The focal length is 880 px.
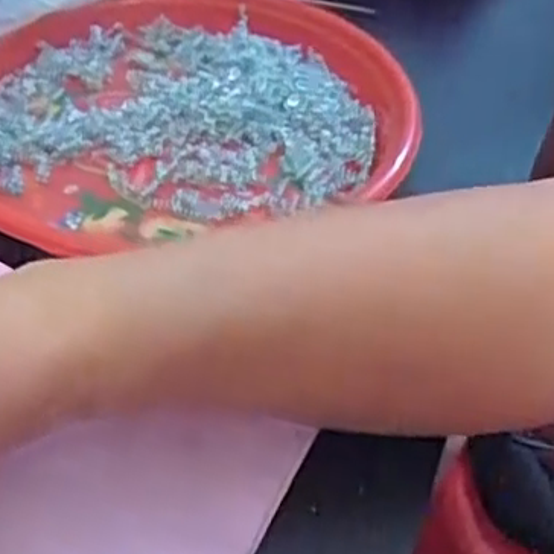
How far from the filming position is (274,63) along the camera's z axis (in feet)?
1.57

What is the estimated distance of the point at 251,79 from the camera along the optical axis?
1.520 ft

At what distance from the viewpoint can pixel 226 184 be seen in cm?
41.6

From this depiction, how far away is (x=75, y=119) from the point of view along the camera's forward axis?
1.437ft

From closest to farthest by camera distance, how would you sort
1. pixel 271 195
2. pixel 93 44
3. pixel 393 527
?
pixel 393 527 < pixel 271 195 < pixel 93 44

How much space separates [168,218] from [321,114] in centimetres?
10.6

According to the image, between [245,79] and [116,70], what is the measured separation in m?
0.08

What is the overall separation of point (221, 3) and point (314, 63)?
0.07m

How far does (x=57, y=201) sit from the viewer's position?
407 millimetres

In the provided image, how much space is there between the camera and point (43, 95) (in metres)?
0.46

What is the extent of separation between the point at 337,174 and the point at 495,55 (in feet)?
1.58

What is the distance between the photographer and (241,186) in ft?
1.37

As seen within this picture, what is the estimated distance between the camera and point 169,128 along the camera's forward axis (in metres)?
0.44

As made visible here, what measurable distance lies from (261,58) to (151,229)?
138 millimetres

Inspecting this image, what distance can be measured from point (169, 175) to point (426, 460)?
0.609ft

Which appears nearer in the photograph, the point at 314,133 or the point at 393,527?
the point at 393,527

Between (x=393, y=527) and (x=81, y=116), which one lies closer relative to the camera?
(x=393, y=527)

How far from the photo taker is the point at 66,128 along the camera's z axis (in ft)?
1.42

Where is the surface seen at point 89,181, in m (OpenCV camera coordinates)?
(-0.090, -0.046, 0.416)

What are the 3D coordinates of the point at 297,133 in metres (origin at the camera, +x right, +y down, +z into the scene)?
(0.010, -0.072, 0.445)

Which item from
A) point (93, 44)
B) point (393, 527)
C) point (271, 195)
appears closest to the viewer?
point (393, 527)

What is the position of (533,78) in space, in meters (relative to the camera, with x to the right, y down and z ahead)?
(0.268, -0.209, 0.957)
